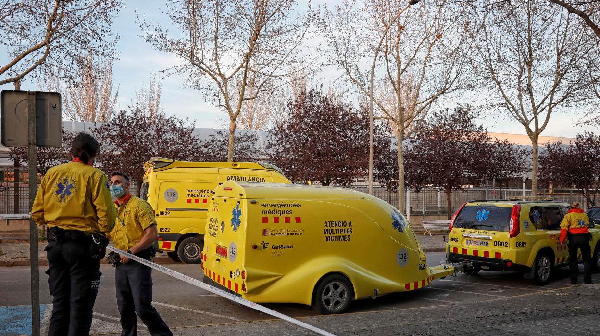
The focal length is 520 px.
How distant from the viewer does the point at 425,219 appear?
28.5m

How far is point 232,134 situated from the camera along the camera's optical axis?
19.5 m

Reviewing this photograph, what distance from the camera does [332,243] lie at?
24.6ft

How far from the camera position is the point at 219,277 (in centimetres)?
741

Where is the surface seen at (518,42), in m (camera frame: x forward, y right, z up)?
(23.03, 9.77, 5.62)

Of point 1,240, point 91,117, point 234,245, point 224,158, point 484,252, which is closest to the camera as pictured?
point 234,245

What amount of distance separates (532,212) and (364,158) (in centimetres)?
1332

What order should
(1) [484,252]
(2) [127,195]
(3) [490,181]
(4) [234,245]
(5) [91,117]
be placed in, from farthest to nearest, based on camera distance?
1. (5) [91,117]
2. (3) [490,181]
3. (1) [484,252]
4. (4) [234,245]
5. (2) [127,195]

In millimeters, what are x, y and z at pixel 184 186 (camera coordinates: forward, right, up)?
(12703, -2839, -445)

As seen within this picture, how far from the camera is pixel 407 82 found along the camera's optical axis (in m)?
28.3

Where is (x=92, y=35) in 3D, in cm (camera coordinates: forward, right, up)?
(1355, -547, 348)

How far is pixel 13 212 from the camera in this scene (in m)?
20.2

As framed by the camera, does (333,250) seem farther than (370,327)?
Yes

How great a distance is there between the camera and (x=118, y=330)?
248 inches

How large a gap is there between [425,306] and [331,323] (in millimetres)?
2182

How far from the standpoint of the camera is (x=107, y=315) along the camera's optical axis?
23.7ft

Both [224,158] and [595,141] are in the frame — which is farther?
[595,141]

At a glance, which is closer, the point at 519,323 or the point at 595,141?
the point at 519,323

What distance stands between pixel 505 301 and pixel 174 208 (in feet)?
25.8

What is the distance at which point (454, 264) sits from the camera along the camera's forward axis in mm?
10297

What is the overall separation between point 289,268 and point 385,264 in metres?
1.64

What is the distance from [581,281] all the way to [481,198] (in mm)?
20812

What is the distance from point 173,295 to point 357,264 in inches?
129
